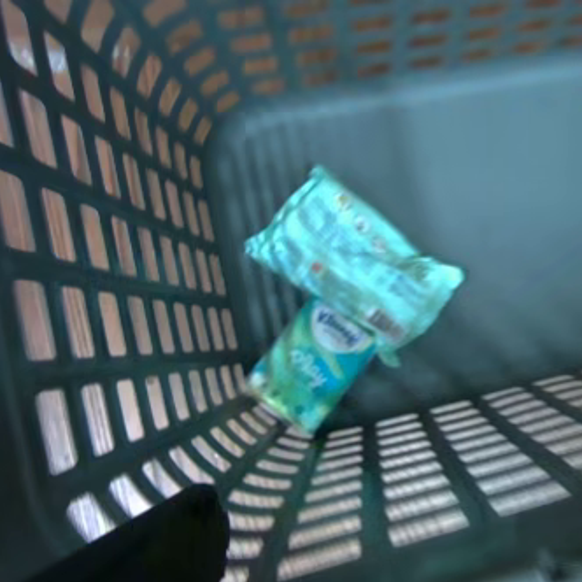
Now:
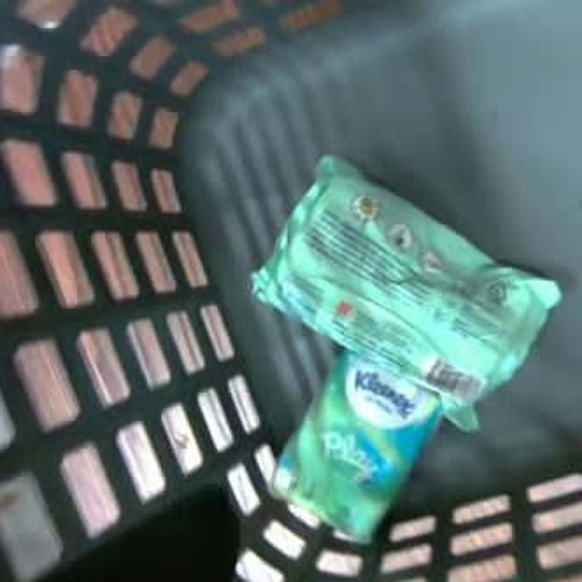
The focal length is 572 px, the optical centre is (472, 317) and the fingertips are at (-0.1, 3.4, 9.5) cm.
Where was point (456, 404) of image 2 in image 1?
[386, 343]
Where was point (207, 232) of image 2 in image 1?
[216, 208]
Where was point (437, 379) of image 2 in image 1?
[375, 323]
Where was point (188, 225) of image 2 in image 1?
[206, 198]
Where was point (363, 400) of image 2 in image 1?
[322, 331]
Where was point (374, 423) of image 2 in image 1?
[327, 348]
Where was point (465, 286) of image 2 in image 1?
[400, 263]
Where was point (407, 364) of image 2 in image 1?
[355, 310]
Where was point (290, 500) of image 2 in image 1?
[260, 397]
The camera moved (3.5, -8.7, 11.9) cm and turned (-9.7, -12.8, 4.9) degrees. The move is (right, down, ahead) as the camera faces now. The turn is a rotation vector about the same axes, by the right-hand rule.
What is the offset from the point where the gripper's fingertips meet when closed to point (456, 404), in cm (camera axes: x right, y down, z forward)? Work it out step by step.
Same point in image 1: (386, 343)
Lens distortion: small
Without the rotation = (386, 343) rotated by (9.7, 12.8, -4.9) degrees = (513, 247)
Shift in y = 247 − 404 = -157 px
Pixels from centre = 247 − 317 = -70 px
Depth = (focal length × move down − pixels from centre × move ahead) / shift = (572 × (-8.7) − (-70) × 11.9) / (-157) = (-4976.4 − (-833)) / (-157) = -4143.4 / (-157) = 26.4 cm
Right of the camera = (x − centre x) × depth / focal length = (456 − 472) × 26.4 / 572 = -0.7 cm
Down from the camera = (y − centre y) × depth / focal length = (404 − 317) × 26.4 / 572 = 4.0 cm
Offset = (right, down, depth) − fingertips = (-0.7, 4.0, 26.4) − (-0.1, 3.4, 9.5) = (-0.6, 0.6, 16.9) cm
Between the fingers? no
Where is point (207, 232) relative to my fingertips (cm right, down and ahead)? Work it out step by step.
Same point in image 1: (216, 208)
Lens distortion: small
Without the rotation = (216, 208) rotated by (9.7, 12.8, -4.9) degrees = (338, 132)
Shift in x = 338 − 207 = 131 px
Pixels from centre = 338 − 472 = -134 px
Depth = (focal length × move right − pixels from centre × move ahead) / shift = (572 × 3.5 − (-134) × 11.9) / 131 = (2002 − (-1594.6)) / 131 = 3596.6 / 131 = 27.5 cm
Right of the camera = (x − centre x) × depth / focal length = (207 − 472) × 27.5 / 572 = -12.7 cm
Down from the camera = (y − centre y) × depth / focal length = (232 − 317) × 27.5 / 572 = -4.1 cm
Offset = (right, down, depth) − fingertips = (-12.7, -4.1, 27.5) − (-0.1, 3.4, 9.5) = (-12.6, -7.5, 18.0) cm
Between the fingers? no
